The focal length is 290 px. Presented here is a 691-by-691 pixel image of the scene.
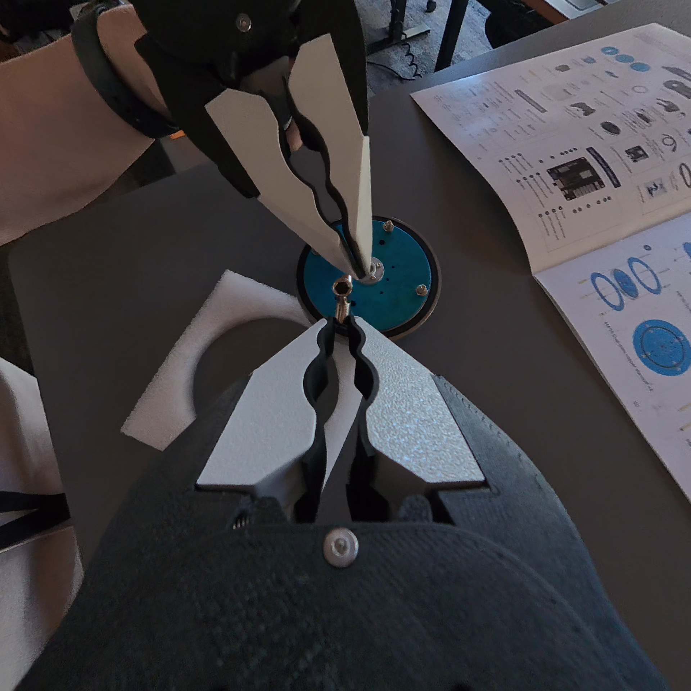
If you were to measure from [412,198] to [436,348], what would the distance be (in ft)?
0.413

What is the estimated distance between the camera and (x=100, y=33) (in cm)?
16.4

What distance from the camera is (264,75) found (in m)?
0.140

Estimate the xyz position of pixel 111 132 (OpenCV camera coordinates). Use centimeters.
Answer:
(-17.0, -15.4, 21.0)

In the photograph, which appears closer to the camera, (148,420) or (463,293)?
(148,420)

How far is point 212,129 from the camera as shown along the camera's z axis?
12.9 cm

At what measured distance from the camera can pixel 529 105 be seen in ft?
0.843

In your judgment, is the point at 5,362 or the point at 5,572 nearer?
the point at 5,572

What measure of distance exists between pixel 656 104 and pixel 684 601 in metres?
0.363

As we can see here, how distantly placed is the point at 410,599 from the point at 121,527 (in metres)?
0.055

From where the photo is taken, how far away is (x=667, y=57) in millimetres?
273

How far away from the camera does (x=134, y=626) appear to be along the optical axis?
42 millimetres

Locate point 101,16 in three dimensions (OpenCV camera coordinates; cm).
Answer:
(-13.6, -18.3, 16.2)

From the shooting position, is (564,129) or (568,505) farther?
(564,129)

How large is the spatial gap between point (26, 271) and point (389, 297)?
0.263 m

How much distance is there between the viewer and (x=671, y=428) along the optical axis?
183 mm

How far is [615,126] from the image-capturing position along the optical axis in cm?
23.8
